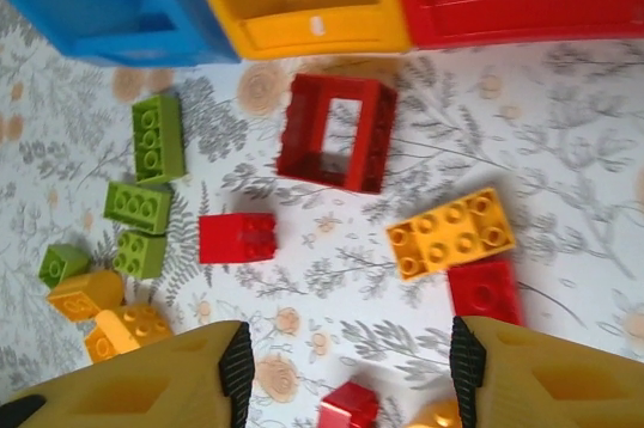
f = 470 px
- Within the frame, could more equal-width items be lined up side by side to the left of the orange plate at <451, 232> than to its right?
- yes
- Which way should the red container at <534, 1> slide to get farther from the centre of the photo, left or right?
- right
